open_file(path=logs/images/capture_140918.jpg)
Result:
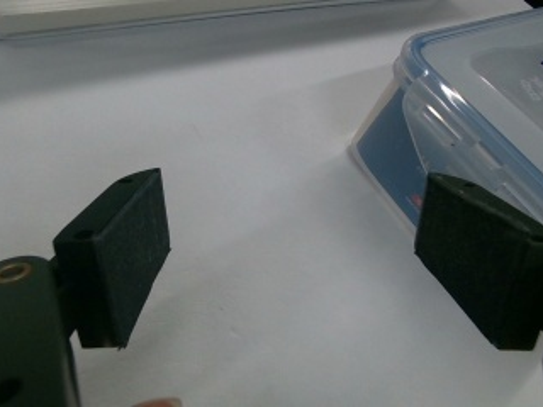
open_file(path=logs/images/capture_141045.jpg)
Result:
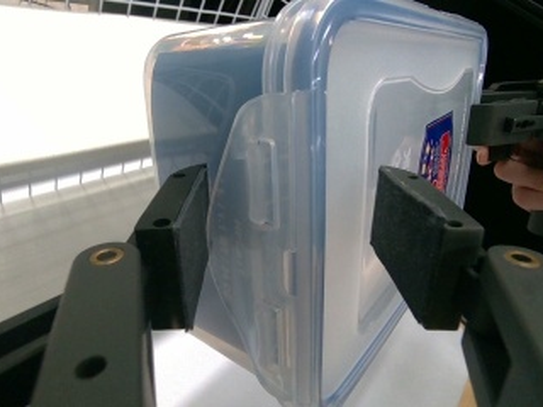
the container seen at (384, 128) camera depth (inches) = 6
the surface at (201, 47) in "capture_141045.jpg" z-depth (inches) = 5
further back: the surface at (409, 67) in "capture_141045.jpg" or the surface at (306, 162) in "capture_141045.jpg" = surface at (409, 67) in "capture_141045.jpg"
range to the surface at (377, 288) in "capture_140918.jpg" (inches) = 7
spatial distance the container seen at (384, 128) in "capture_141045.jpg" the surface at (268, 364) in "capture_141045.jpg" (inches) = 4
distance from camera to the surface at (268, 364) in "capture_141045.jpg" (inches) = 5
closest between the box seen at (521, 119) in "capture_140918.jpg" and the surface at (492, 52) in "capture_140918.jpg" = box seen at (521, 119) in "capture_140918.jpg"
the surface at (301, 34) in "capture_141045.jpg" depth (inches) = 3
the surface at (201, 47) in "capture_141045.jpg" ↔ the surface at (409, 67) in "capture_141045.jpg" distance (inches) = 4
